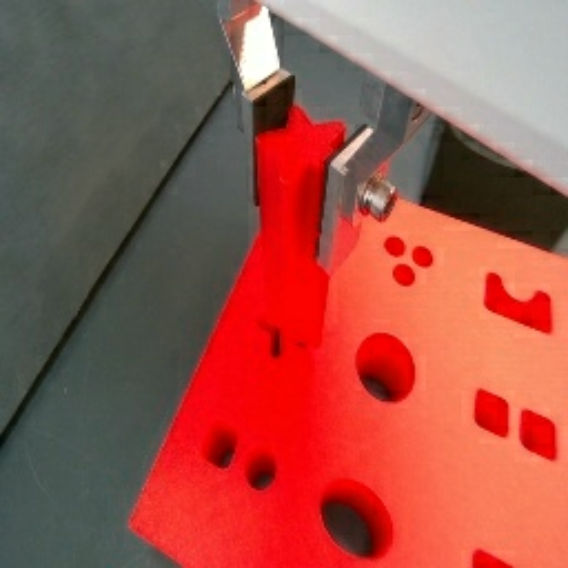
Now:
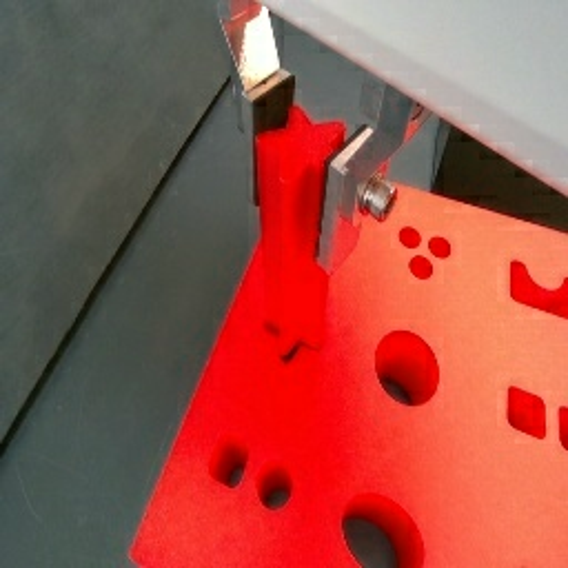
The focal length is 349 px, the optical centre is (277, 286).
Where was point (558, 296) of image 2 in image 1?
[528, 307]
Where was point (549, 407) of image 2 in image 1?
[512, 409]
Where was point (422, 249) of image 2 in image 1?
[406, 258]
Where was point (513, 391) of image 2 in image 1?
[481, 393]
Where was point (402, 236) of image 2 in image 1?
[388, 245]
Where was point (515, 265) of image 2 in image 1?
[492, 276]
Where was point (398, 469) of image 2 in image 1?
[373, 459]
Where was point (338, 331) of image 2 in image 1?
[324, 331]
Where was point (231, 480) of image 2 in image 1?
[222, 462]
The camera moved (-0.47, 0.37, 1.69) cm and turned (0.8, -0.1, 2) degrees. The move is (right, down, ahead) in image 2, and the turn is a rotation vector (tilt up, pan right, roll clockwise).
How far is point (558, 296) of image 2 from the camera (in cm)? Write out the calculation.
Match in image 1: (528, 307)
Lens distortion: small
With the camera's turn undone = (528, 307) rotated by (-0.8, 0.1, -2) degrees = (530, 303)
Shift in x = 530 - 558 = -28 px
Pixels from centre = 530 - 277 = 253 px
Depth = (focal length × move right - pixels from centre × move ahead) / shift = (349 × (-0.47) - 253 × 1.69) / (-28) = (-164.03 - 427.57) / (-28) = -591.6 / (-28) = 21.1 cm
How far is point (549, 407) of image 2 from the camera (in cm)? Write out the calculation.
Match in image 1: (512, 409)
Lens distortion: small, but non-square pixels can throw off triangulation
Depth ≈ 18.0 cm
